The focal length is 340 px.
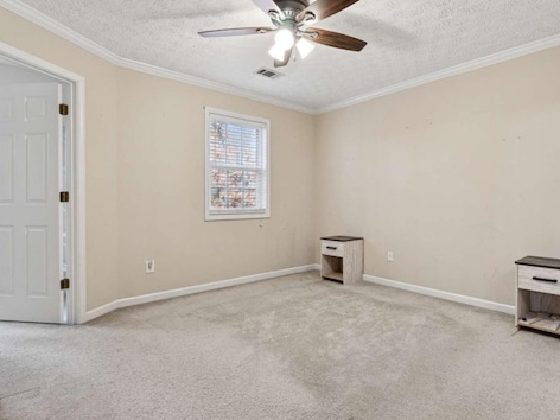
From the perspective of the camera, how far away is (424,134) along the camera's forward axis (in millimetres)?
3842

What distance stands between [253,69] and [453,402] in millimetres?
3495

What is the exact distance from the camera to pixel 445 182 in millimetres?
3636

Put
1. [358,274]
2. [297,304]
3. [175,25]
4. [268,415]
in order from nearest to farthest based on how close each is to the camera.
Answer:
[268,415]
[175,25]
[297,304]
[358,274]

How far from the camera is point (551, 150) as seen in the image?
9.26 ft

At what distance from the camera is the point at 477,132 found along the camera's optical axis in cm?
335

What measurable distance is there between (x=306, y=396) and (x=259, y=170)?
3342mm

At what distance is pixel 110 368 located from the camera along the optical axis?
2.37m

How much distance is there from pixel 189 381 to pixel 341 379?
3.10 feet

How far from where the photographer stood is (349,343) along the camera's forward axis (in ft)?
8.59

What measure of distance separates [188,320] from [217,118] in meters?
2.48

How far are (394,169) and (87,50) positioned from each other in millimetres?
3488

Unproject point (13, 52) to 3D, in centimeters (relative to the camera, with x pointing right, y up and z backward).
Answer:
(-195, 116, -266)

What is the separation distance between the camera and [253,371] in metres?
2.24

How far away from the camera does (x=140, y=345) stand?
8.89ft

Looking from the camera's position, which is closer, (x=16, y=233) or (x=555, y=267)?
(x=555, y=267)

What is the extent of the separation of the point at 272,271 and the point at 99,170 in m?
2.55

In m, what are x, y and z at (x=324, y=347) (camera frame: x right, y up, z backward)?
(0.35, -1.05, -2.57)

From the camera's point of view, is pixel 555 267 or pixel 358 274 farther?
pixel 358 274

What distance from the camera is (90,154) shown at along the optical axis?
3329 millimetres

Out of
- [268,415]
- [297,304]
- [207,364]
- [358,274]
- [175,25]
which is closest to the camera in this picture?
[268,415]

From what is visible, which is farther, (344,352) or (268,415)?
(344,352)

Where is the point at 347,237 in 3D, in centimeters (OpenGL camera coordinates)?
(96, -39, -470)
